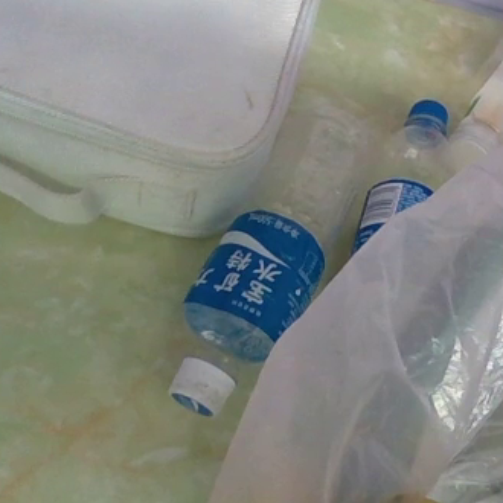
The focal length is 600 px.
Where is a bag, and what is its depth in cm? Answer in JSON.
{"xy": [346, 390], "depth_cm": 7.9}
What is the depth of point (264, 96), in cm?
33.7
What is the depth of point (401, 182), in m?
0.394
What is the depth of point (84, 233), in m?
0.368
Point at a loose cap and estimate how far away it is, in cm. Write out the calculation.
Position in the image: (203, 384)
Endpoints: (175, 374), (226, 399)
Size in the image = √((226 − 175)² + (399 − 374)²) = 57 px
Real size ≈ 3.0 cm
Distance from the camera = focal length × real size ÷ size in the image = 600 × 3.0 ÷ 57 = 31.6 cm
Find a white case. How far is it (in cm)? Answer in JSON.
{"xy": [72, 69], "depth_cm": 30.7}
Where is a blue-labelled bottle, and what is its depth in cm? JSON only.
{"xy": [255, 281], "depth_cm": 32.5}
